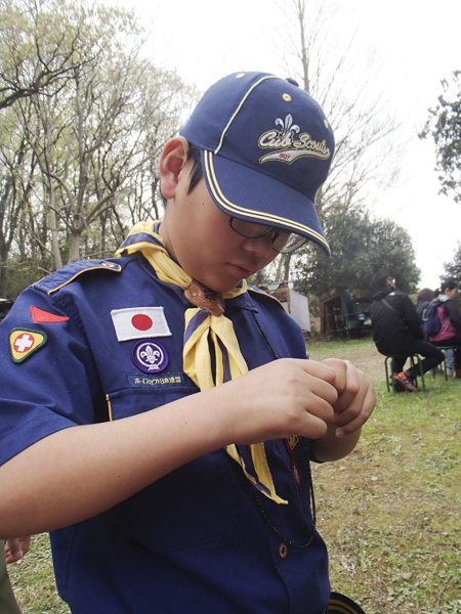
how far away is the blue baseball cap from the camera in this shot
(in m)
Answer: 0.541 meters.
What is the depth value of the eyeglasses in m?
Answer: 0.547 meters.
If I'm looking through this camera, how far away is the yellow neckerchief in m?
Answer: 0.533 meters.
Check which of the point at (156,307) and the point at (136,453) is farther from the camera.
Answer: The point at (156,307).
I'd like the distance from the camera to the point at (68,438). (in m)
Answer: 0.413 meters.
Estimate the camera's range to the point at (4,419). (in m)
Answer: 0.418 meters.
